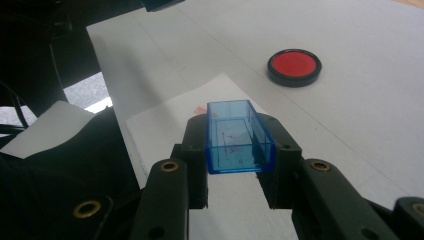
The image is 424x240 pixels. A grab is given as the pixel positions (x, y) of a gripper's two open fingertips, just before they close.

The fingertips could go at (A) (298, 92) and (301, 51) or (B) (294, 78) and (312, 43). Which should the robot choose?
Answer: A

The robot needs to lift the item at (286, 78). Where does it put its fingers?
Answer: [[259, 66], [329, 73]]

